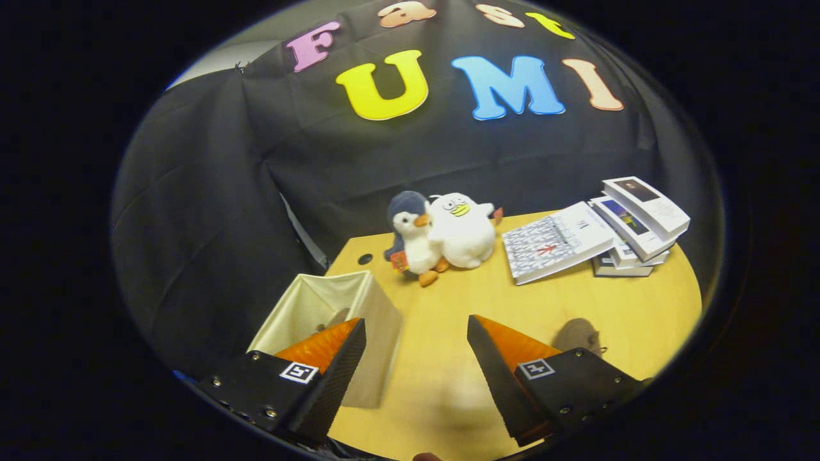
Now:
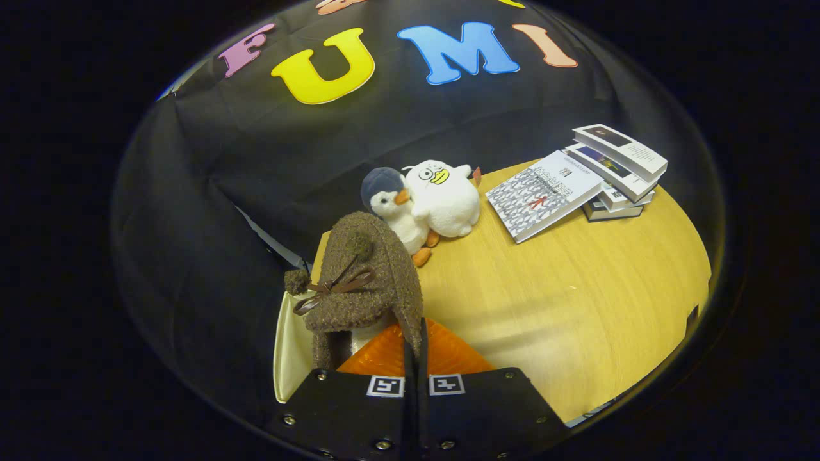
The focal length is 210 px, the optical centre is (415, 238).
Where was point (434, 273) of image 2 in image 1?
[434, 294]
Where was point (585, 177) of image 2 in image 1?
[599, 231]
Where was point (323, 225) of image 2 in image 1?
[352, 230]
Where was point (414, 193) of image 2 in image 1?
[434, 219]
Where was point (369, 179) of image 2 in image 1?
[397, 199]
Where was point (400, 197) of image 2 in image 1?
[419, 220]
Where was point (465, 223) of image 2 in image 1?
[475, 257]
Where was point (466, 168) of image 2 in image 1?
[489, 206]
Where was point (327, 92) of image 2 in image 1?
[383, 110]
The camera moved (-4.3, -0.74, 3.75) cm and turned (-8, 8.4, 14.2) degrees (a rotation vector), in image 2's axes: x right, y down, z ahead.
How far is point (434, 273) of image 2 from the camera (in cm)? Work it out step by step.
Same point in image 1: (434, 294)
Lens distortion: too large to triangulate
Depth by eye ≈ 44.0 cm
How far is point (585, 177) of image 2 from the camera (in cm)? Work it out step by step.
Same point in image 1: (599, 231)
Lens distortion: too large to triangulate
Depth by eye ≈ 32.1 cm
